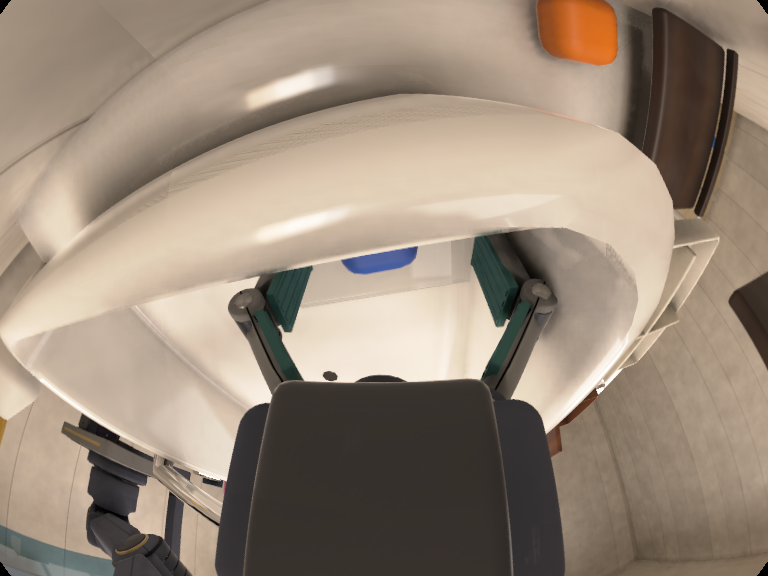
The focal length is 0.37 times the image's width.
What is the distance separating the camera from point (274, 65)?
0.106 metres

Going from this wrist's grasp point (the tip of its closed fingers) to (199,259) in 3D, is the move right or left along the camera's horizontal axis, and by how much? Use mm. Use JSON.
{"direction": "left", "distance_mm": 29}

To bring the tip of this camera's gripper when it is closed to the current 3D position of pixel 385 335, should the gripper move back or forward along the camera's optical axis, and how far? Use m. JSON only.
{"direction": "forward", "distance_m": 0.109}

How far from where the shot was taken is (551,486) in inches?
1.54

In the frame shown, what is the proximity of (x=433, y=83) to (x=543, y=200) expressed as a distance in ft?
0.429

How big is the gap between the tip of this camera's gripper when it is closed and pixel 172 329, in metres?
0.241

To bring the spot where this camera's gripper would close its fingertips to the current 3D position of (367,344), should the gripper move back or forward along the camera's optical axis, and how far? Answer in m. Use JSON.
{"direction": "forward", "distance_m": 0.117}

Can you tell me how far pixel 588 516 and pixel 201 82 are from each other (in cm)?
418.8

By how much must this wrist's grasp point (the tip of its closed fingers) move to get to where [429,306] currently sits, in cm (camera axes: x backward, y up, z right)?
(-8.5, -3.2, 3.2)

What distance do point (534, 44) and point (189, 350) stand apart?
1.271 feet

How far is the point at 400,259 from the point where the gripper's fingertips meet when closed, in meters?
0.006

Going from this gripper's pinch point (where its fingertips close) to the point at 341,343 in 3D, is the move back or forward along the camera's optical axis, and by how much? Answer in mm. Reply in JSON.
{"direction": "forward", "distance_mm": 114}

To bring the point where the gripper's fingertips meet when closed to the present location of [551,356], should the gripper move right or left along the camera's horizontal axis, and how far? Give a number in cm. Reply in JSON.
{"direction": "right", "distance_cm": 6.5}

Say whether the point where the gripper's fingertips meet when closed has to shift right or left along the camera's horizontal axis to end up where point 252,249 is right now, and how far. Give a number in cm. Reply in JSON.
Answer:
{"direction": "left", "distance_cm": 2.0}

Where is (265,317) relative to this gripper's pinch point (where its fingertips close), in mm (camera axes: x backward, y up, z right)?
(42, -28, -45)

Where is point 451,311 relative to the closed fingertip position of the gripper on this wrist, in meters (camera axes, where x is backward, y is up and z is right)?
(-0.091, -0.037, 0.051)

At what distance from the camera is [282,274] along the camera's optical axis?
11.0 cm

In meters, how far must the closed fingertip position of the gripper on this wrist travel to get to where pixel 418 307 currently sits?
0.094

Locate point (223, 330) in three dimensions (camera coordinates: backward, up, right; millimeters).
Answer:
(-230, -39, -147)

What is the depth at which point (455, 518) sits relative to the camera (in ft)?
0.076
